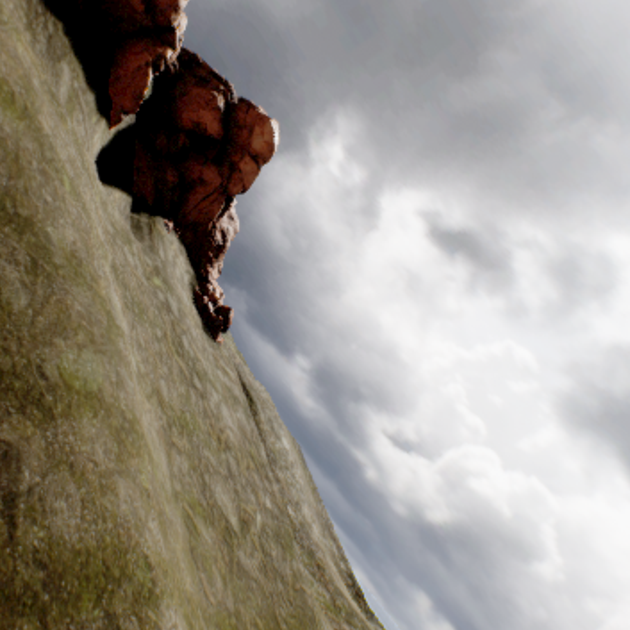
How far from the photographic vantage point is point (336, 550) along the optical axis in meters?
67.2

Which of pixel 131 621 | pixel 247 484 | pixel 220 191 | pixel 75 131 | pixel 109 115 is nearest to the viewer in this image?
pixel 131 621

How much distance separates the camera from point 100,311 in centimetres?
1371

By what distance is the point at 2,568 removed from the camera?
8272 millimetres

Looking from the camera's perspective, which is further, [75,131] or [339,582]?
[339,582]

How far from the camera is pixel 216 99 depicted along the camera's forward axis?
28369mm

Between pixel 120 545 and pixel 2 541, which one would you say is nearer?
pixel 2 541

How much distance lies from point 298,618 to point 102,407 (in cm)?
1504

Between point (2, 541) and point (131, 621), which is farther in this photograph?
point (131, 621)

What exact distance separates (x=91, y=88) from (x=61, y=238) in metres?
9.06

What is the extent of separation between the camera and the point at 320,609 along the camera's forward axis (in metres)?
38.1

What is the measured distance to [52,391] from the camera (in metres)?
10.7

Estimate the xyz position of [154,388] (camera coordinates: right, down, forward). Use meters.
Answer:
(-5.38, 2.34, 18.58)

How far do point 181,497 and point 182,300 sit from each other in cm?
1062

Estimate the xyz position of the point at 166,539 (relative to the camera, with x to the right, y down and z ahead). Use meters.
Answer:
(-3.57, 5.16, 13.74)

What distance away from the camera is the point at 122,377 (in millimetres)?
13770

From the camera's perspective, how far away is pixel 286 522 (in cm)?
2678

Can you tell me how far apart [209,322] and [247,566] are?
12.2m

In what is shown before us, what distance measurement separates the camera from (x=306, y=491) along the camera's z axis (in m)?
62.6

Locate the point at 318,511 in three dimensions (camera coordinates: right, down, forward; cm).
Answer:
(-36, 2073, 6591)

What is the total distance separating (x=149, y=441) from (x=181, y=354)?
308 inches

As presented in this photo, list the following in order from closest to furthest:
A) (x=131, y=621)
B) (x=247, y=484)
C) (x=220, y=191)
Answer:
(x=131, y=621)
(x=247, y=484)
(x=220, y=191)

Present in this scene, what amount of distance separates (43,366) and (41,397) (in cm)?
66
